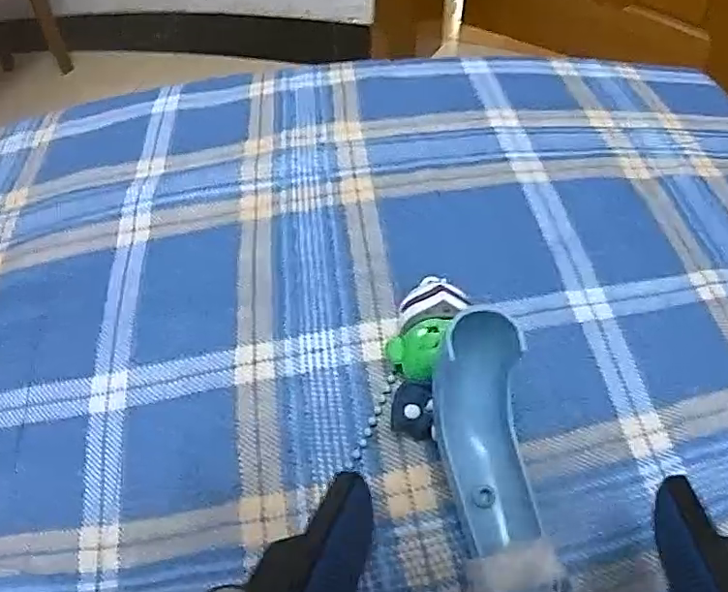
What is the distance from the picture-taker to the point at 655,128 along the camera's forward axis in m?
0.246

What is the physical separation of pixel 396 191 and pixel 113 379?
0.383 feet

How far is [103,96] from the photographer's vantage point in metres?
1.418

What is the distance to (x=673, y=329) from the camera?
16.7 cm

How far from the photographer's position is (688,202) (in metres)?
0.209

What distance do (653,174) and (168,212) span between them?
19.2cm

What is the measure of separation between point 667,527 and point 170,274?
0.536 feet

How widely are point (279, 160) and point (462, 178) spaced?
7.1cm

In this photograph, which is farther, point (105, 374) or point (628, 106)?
point (628, 106)

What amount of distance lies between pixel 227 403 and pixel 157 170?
0.117m

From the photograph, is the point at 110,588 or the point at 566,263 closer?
the point at 110,588

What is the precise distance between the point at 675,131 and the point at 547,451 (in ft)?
0.602

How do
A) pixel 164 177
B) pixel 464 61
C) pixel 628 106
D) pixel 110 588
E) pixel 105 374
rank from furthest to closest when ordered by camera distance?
pixel 464 61 → pixel 628 106 → pixel 164 177 → pixel 105 374 → pixel 110 588

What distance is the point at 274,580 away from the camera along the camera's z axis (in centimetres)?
8.4

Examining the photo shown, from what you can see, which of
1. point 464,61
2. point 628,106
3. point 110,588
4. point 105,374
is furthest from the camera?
point 464,61

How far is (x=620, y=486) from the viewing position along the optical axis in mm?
136

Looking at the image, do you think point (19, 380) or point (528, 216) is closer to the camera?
point (19, 380)

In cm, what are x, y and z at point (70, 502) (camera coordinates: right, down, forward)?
(-8.3, 5.2, 14.2)

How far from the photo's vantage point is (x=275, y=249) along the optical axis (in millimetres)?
197

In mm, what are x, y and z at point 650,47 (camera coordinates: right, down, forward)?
(665, -628, 1250)

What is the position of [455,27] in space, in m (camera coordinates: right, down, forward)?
(0.215, -0.735, 1.502)

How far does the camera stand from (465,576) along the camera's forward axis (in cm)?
12.4

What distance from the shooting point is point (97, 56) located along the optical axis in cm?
157.1
